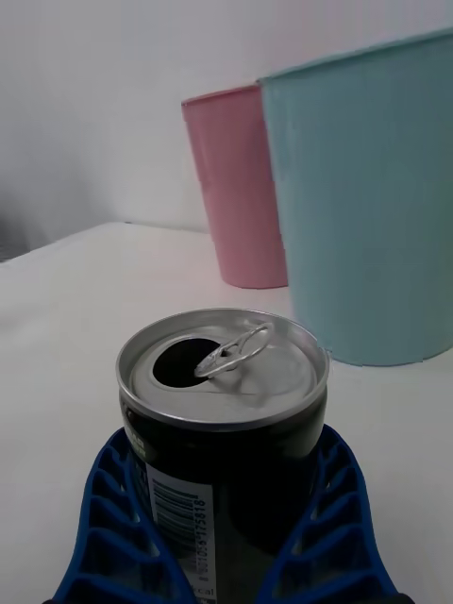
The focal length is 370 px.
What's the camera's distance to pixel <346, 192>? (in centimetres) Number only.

24.4

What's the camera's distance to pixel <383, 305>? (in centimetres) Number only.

27.8

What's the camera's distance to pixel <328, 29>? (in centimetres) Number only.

41.1

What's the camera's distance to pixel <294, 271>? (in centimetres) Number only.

31.4

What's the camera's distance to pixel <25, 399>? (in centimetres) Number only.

36.2

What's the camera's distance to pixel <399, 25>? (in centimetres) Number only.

36.6

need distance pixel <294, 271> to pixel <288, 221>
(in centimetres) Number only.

4.4

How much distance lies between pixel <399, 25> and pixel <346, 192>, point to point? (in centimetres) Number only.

25.6

